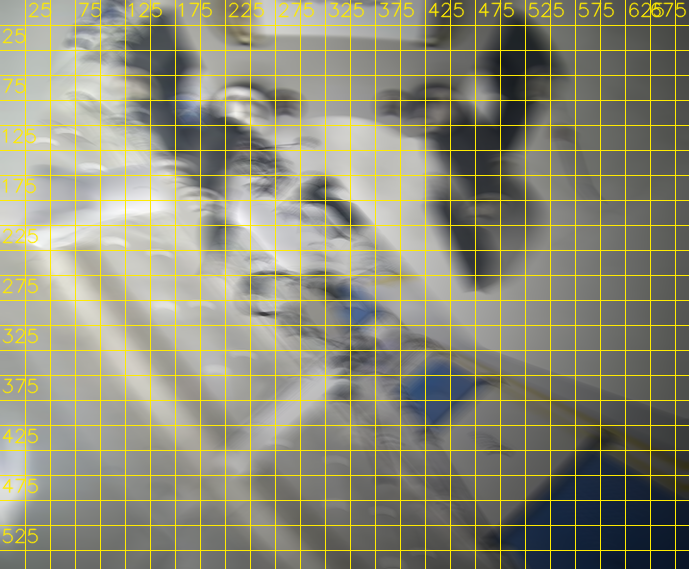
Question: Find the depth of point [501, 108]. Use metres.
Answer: 0.07 meters

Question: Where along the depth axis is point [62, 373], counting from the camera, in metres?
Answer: 2.94 meters

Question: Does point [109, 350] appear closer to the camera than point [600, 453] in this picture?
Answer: Nope

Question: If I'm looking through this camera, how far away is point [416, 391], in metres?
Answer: 4.10 meters

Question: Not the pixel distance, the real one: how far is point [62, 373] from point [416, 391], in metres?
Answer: 4.89 meters

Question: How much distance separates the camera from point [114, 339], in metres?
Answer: 3.64 meters

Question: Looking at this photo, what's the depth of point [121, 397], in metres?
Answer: 3.44 meters

